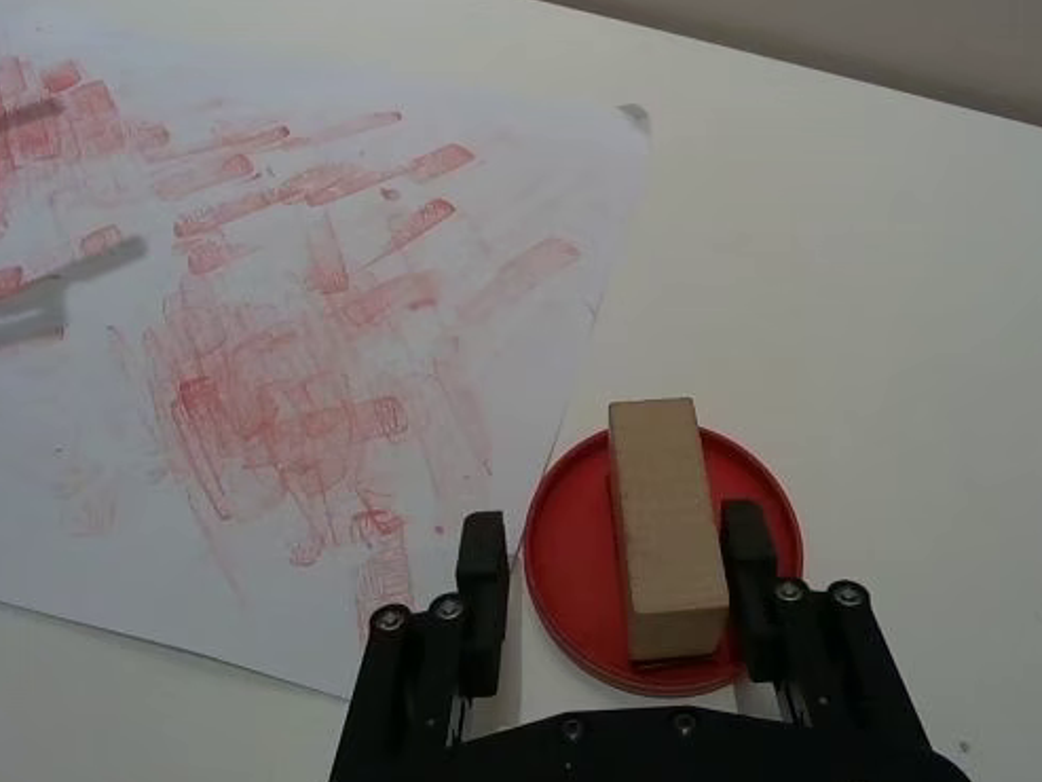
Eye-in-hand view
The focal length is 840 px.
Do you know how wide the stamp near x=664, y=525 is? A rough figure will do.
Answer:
About 0.02 m across.
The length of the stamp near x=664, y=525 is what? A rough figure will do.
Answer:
It's about 0.05 m long.
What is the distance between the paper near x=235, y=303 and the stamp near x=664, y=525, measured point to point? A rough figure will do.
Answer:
About 0.15 m.
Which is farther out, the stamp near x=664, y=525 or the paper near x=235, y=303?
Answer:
It would be the paper.
